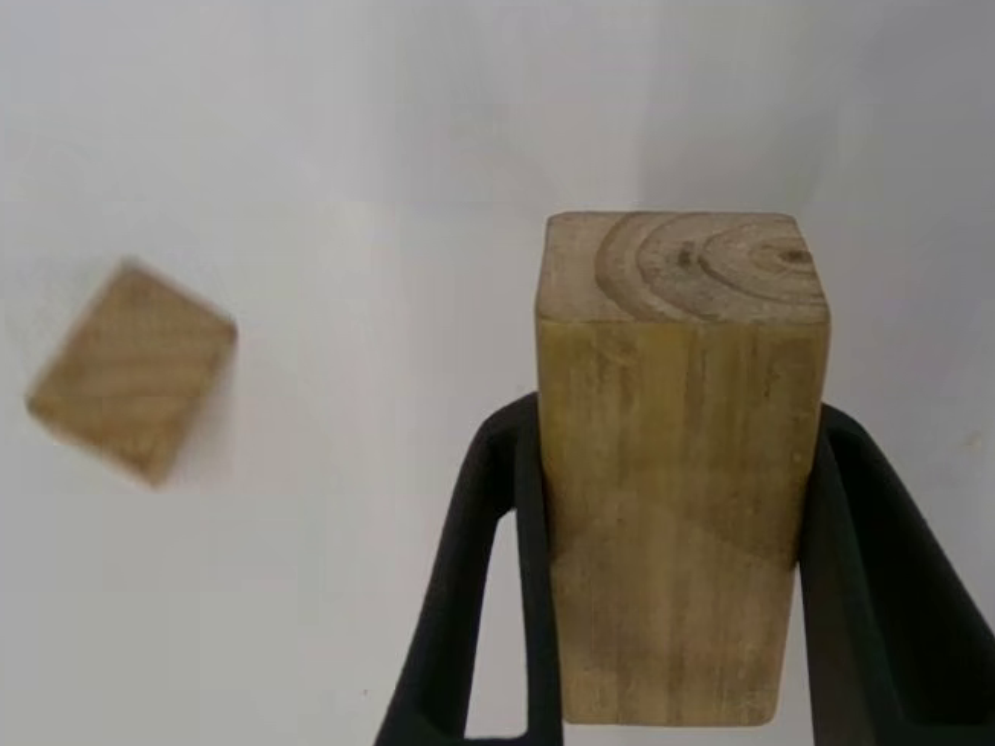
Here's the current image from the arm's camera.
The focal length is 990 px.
Check whether the arched block at pixel (681, 475) measures more than 5.5 cm from side to side. Return a boolean.
Answer:
False
How do the triangular block at pixel (132, 371) and the arched block at pixel (681, 475) compare, which is closer to the camera?
Answer:
The arched block
Actual length of the arched block at pixel (681, 475), please.
Answer:
~6.5 cm
